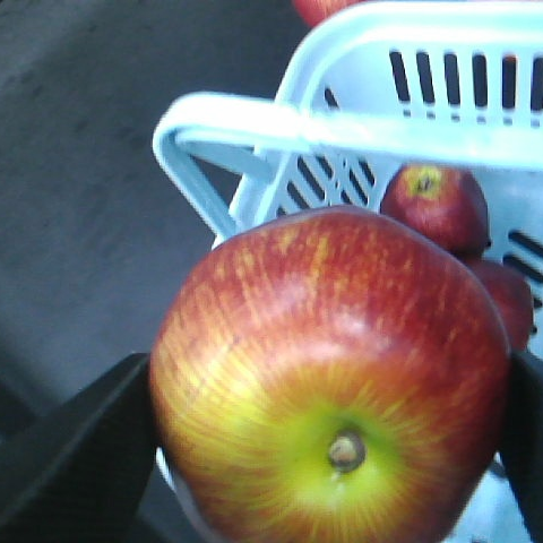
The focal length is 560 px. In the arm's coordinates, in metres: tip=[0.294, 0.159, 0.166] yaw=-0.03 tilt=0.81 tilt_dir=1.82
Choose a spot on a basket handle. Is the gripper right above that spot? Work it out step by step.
Basket handle: at (422, 136)
Going straight down, the gripper lands at: (328, 395)
Error right in the picture ≈ 0.021 m
Error up in the picture ≈ 0.081 m
Picture right, in the arm's axes = (cos(yaw), sin(yaw)) = (cos(-0.03), sin(-0.03)) = (1.000, -0.030)
Picture up, in the arm's axes = (-sin(yaw), cos(yaw)) = (0.030, 1.000)
Move = error right × picture right + error up × picture up = 0.021 × (1.000, -0.030) + 0.081 × (0.030, 1.000) = (0.023, 0.080) m
New position = tip + move = (0.294, 0.159) + (0.023, 0.080) = (0.317, 0.239) m
Length of the move = √(0.023² + 0.080²) = 0.083 m
Lined up (within 0.02 m)? 0.083 ≥ 0.02, so no
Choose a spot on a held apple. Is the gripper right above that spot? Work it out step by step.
Held apple: at (332, 379)
Going straight down, the gripper lands at: (328, 395)
Error right in the picture ≈ 0.006 m
Error up in the picture ≈ -0.002 m
Picture right, in the arm's axes = (cos(yaw), sin(yaw)) = (cos(-0.03), sin(-0.03)) = (1.000, -0.030)
Picture up, in the arm's axes = (-sin(yaw), cos(yaw)) = (0.030, 1.000)
Move = error right × picture right + error up × picture up = 0.006 × (1.000, -0.030) + (-0.002) × (0.030, 1.000) = (0.006, -0.002) m
New position = tip + move = (0.294, 0.159) + (0.006, -0.002) = (0.300, 0.157) m
Length of the move = √(0.006² + (-0.002)²) = 0.006 m
Lined up (within 0.02 m)? 0.006 < 0.02, so yes
